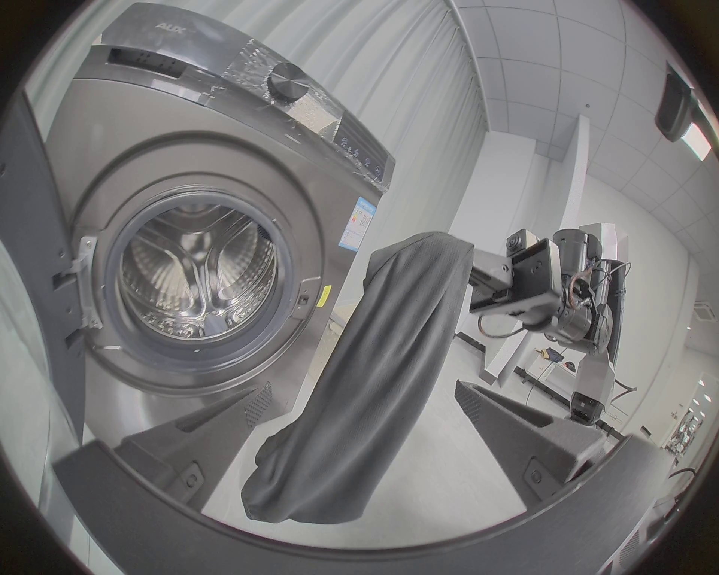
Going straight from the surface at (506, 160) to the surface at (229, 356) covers 132.3 inches.
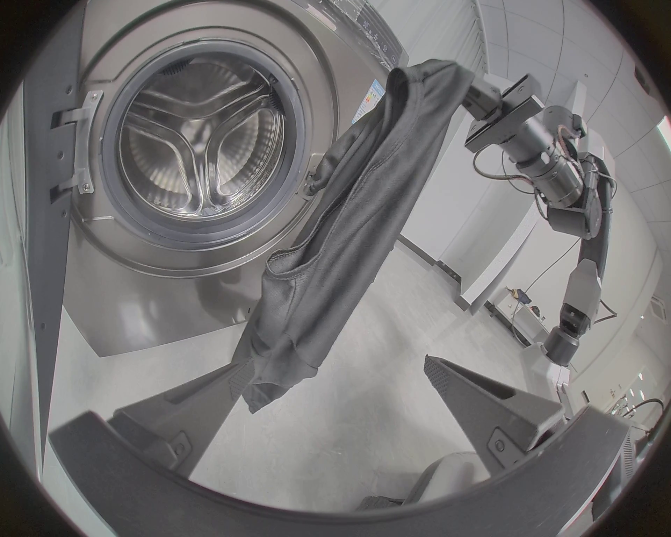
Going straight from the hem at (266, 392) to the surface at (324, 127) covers 23.6 inches.
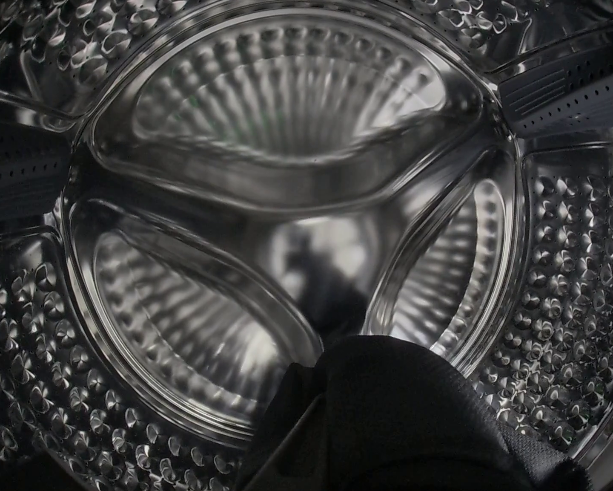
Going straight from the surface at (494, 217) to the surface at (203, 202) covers 11.7 inches.
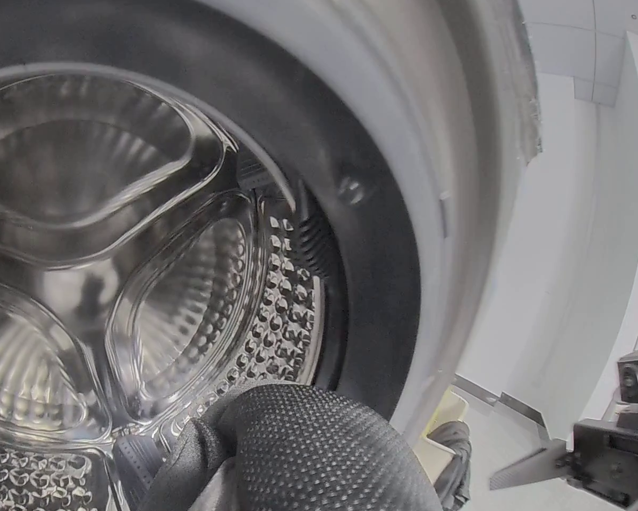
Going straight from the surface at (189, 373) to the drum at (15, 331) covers 10.1 inches.
